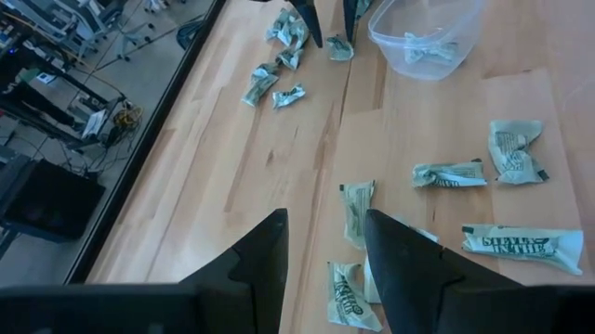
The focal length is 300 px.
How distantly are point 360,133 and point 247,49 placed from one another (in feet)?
1.05

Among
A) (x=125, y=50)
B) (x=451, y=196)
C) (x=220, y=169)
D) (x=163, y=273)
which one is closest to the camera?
(x=451, y=196)

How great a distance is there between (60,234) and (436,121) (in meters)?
2.77

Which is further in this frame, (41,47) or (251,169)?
(41,47)

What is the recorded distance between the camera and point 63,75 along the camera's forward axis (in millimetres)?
3021

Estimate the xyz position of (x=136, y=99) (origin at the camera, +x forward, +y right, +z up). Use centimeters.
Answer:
(302.5, -166.0, 71.6)

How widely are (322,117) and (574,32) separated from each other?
242 millimetres

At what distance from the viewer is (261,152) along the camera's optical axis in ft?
1.23

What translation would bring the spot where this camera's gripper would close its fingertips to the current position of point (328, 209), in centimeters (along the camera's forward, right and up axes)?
(17.7, 1.7, -1.8)

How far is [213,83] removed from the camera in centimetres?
52.8

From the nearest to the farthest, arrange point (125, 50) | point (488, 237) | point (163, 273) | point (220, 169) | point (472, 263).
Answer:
point (472, 263)
point (488, 237)
point (163, 273)
point (220, 169)
point (125, 50)

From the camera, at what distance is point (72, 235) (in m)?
2.29

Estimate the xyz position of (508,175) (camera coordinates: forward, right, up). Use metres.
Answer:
(0.211, 0.147, -0.004)

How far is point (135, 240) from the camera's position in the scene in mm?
400

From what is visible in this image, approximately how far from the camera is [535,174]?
0.675ft

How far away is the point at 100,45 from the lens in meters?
4.19

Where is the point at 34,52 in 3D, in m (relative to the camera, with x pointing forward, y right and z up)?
(2.805, -2.497, 1.112)

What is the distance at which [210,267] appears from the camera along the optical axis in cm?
6.5

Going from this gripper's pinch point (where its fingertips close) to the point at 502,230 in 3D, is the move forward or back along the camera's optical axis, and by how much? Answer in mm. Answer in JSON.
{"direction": "forward", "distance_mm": 84}

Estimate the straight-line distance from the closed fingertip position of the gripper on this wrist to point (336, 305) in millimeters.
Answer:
149

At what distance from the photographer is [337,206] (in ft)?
0.93

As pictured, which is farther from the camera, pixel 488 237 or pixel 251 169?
pixel 251 169

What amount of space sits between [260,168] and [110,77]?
13.482 feet

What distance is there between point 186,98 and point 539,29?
1.665ft

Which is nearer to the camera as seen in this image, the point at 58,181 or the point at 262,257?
the point at 262,257

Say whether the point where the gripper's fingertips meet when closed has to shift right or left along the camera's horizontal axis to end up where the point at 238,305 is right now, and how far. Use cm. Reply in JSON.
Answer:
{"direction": "left", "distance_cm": 2.0}

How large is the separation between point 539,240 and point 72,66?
173.12 inches
